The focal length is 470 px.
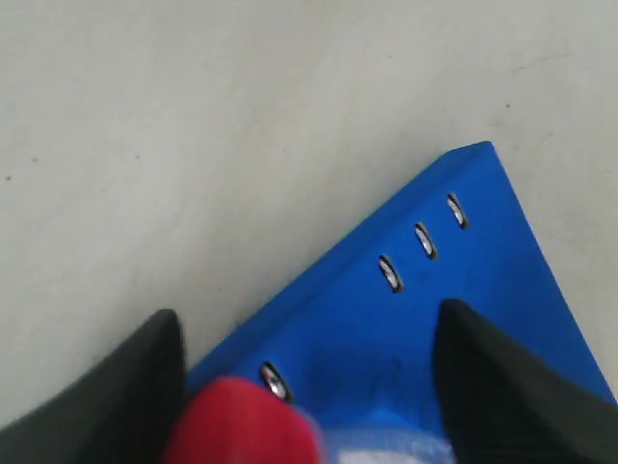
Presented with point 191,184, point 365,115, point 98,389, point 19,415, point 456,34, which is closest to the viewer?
point 98,389

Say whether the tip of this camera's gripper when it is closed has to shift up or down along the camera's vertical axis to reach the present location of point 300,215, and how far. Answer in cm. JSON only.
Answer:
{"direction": "up", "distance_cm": 3.1}

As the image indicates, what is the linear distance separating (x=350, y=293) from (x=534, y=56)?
175mm

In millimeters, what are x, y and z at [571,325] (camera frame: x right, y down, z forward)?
(109, 47, 200)

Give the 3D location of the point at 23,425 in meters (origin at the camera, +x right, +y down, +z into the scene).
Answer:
(-0.043, 0.032, 0.072)

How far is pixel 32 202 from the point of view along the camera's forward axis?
0.134 m

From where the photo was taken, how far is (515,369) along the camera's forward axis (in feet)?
0.280

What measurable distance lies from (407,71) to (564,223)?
10.8cm

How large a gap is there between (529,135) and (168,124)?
0.560ft

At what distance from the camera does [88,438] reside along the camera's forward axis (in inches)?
2.94

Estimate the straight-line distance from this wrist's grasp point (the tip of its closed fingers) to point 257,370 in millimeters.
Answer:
20

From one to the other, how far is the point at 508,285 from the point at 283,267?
0.289 feet

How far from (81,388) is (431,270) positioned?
4.55 inches

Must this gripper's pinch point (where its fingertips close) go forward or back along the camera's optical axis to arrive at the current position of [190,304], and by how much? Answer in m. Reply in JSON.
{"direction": "forward", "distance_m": 0.028}

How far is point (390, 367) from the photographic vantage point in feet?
0.498

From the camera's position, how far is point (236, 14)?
173mm

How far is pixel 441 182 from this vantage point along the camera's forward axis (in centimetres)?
17.3

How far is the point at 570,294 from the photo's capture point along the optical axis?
0.225m

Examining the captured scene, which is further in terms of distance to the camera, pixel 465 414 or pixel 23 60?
pixel 23 60

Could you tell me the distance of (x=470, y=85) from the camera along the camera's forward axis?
22.0 centimetres

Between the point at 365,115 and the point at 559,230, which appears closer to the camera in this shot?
the point at 365,115

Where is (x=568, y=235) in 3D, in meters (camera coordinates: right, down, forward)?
(0.125, 0.011, 0.231)

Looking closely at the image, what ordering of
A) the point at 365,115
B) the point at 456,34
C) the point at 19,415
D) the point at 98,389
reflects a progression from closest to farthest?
the point at 98,389 < the point at 19,415 < the point at 365,115 < the point at 456,34

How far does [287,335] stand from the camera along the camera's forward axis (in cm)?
13.6

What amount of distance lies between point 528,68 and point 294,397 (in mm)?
199

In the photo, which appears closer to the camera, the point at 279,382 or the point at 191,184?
the point at 279,382

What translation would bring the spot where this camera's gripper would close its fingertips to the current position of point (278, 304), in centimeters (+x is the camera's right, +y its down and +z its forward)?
(-0.9, -0.2, 3.1)
